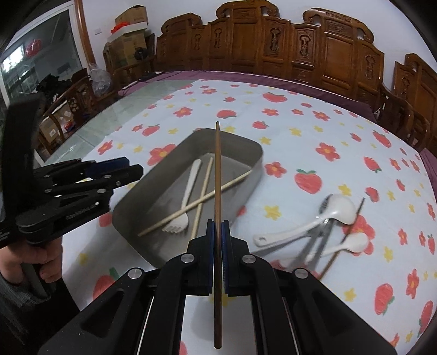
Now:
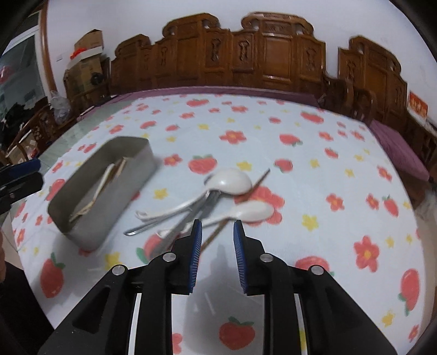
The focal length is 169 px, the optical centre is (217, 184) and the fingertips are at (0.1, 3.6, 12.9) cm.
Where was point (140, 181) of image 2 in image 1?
[248, 194]
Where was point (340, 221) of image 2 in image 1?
[404, 255]
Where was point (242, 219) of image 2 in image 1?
[350, 250]
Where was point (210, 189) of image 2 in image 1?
[328, 218]
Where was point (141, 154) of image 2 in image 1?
[258, 163]
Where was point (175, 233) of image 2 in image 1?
[300, 262]
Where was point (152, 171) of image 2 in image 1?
[257, 181]
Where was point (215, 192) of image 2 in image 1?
[333, 221]
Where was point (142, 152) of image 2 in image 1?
[259, 161]
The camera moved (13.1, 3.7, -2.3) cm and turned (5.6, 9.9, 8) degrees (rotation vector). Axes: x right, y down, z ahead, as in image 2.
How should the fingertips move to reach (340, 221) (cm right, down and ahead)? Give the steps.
Same point in image 1: (404, 255)
Lens distortion: too large to triangulate
Estimated depth ≈ 19.1 cm
Right of the camera ≈ 17.8 cm
Down from the camera ≈ 5.4 cm
Offset = (right, down, depth) − fingertips = (17.8, 5.4, 19.1) − (0.1, 3.6, 12.9) = (17.7, 1.8, 6.2) cm
Would the fingertips close on that exact spot? no
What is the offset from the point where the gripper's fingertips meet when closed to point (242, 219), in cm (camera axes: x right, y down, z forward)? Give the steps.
Same point in image 1: (350, 250)
Lens distortion: too large to triangulate
Estimated depth ≈ 20.3 cm
Right of the camera ≈ 3.0 cm
Down from the camera ≈ 4.4 cm
Offset = (right, down, depth) − fingertips = (3.0, 4.4, 20.3) − (0.1, 3.6, 12.9) = (2.9, 0.8, 7.4) cm
Would the fingertips close on that exact spot? no
